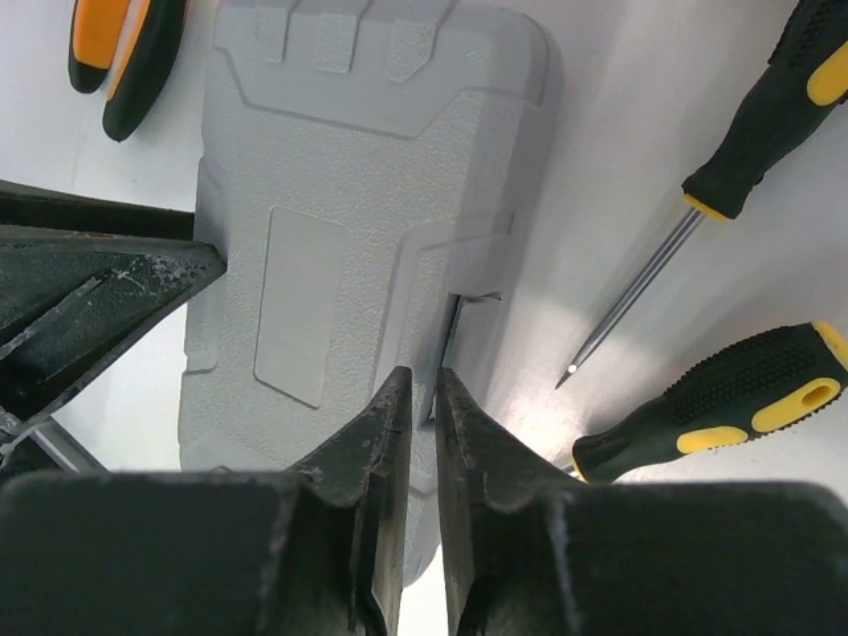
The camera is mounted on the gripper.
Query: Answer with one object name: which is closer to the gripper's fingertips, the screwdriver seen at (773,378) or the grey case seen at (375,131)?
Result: The grey case.
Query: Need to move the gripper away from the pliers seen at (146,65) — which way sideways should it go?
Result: Right.
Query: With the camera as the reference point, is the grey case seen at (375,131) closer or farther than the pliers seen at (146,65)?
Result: Closer.
